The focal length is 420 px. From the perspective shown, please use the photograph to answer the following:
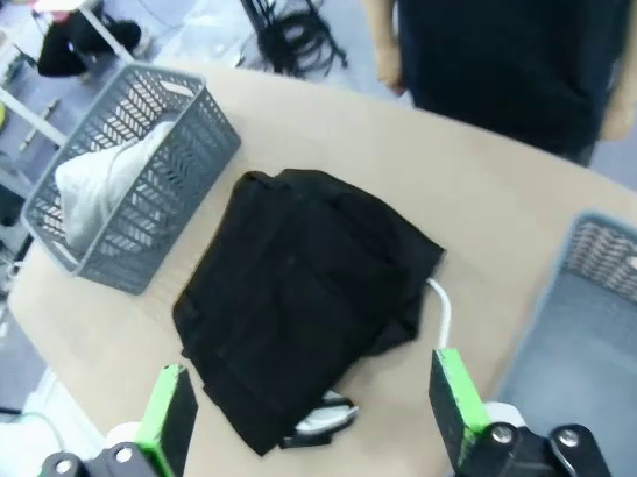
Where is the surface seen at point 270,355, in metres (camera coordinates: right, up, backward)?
(-0.045, -0.109, -0.384)

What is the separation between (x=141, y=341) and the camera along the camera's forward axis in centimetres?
53.4

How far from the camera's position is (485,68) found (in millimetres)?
495

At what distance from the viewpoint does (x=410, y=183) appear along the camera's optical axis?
1.625ft

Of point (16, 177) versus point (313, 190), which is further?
point (16, 177)

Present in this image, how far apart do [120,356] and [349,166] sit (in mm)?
408

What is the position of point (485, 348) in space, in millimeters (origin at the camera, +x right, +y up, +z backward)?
(168, -110, -396)

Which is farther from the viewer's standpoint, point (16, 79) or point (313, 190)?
point (16, 79)

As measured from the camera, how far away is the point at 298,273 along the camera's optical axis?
15.68 inches

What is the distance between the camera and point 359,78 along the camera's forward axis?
1.777 metres

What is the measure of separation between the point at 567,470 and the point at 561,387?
344mm

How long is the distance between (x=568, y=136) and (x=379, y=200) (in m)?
0.340

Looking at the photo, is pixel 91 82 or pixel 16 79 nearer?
pixel 91 82

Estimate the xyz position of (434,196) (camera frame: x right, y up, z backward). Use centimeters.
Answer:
(13.5, 5.0, -47.9)

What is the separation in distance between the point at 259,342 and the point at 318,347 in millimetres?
59

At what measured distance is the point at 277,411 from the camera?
37.0 centimetres

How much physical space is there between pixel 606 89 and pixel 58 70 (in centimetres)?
310.1

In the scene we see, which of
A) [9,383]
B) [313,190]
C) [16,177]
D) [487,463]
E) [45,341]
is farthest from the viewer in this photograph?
[16,177]

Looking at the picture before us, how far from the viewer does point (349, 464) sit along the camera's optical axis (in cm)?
39.2

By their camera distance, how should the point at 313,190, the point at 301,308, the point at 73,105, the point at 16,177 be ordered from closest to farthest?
the point at 301,308, the point at 313,190, the point at 16,177, the point at 73,105

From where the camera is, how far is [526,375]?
1.202 feet

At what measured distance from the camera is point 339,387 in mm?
428

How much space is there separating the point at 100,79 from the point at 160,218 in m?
2.696
